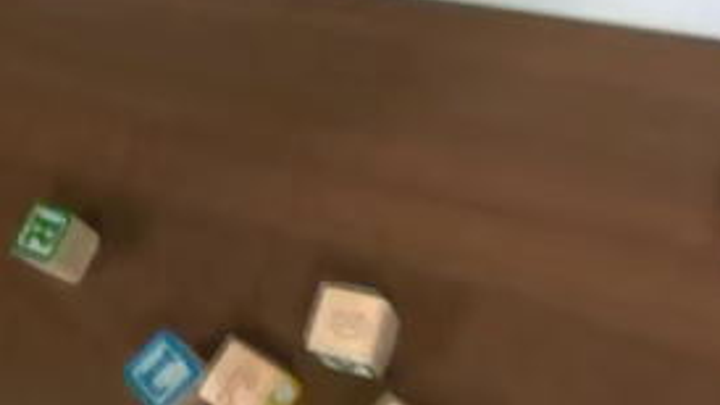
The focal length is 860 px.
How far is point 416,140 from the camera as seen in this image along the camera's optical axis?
0.45 metres

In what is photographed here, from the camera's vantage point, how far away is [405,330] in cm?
40.5

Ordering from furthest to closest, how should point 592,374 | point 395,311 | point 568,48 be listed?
point 568,48, point 395,311, point 592,374

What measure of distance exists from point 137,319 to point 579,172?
0.23 meters

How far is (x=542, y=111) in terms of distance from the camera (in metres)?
0.44

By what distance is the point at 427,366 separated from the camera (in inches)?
15.59

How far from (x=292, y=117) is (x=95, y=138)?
12.3 cm

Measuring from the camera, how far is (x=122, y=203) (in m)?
0.47

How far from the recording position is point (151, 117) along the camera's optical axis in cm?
49.3

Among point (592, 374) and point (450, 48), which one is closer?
point (592, 374)

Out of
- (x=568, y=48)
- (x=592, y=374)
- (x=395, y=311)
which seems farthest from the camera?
(x=568, y=48)

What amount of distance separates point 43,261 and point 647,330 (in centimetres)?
29.5

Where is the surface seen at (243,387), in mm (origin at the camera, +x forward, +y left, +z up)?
(377, 53, -83)

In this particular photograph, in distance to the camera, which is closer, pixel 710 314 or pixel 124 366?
pixel 710 314

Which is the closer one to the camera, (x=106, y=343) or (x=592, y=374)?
(x=592, y=374)

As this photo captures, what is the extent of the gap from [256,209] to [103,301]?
97mm

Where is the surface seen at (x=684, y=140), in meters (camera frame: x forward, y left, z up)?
(0.417, -0.147, 0.028)

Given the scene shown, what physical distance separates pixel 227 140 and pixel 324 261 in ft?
0.31

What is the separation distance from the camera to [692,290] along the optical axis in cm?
38.7

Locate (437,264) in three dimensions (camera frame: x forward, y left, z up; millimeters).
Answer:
(417, -35, -30)

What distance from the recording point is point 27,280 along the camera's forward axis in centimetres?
46.4

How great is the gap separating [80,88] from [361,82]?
179 mm

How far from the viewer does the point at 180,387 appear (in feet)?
1.26
